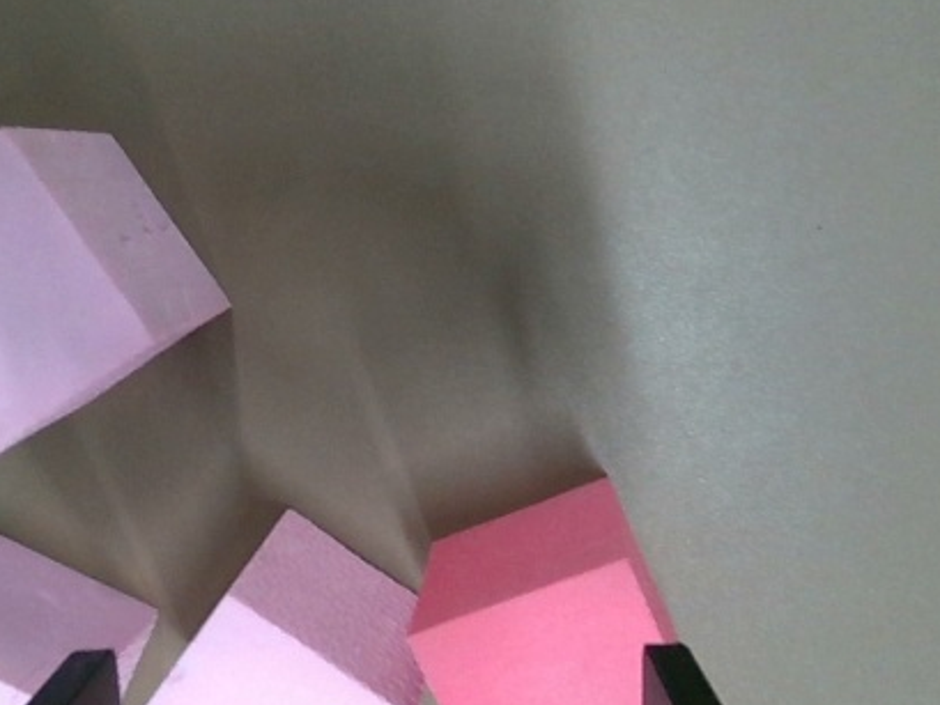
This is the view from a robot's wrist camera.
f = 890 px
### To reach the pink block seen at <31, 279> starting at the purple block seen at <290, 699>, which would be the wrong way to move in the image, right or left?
right

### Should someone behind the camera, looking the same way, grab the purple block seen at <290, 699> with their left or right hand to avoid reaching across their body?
left

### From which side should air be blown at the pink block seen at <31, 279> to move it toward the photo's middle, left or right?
left

